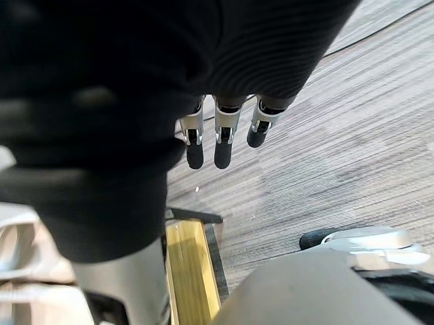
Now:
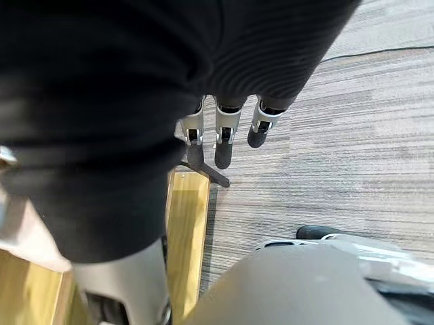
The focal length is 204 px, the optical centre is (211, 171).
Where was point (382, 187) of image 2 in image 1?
[355, 176]
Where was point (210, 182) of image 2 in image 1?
[203, 224]
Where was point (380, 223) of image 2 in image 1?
[367, 208]
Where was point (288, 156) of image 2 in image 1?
[264, 176]
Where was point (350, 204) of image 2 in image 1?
[335, 200]
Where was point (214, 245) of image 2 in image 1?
[229, 285]
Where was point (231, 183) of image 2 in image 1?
[223, 217]
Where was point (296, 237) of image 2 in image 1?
[300, 248]
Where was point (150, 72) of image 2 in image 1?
on the gripper
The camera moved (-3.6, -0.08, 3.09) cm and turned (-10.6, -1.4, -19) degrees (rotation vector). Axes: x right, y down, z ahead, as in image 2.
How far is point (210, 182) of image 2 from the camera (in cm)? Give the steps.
Same point in image 1: (203, 224)
Lens distortion: small
Without the rotation = (203, 224) rotated by (10.6, 1.4, 19) degrees = (198, 181)
Shift in x = 198 - 210 = -12 px
Pixels from centre = 198 - 211 = -13 px
Depth = (focal length × move right - pixels from centre × move ahead) / shift = (204 × (-3.6) - (-13) × 3.09) / (-12) = (-734.4 - (-40.17)) / (-12) = -694.23 / (-12) = 57.9 cm
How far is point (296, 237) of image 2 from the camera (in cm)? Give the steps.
Same point in image 1: (300, 248)
Lens distortion: small
Without the rotation = (300, 248) rotated by (10.6, 1.4, 19) degrees = (278, 232)
Shift in x = 278 - 296 = -18 px
Pixels from centre = 278 - 211 = 67 px
Depth = (focal length × move right - pixels from centre × move ahead) / shift = (204 × (-3.6) - 67 × 3.09) / (-18) = (-734.4 - 207.03) / (-18) = -941.43 / (-18) = 52.3 cm
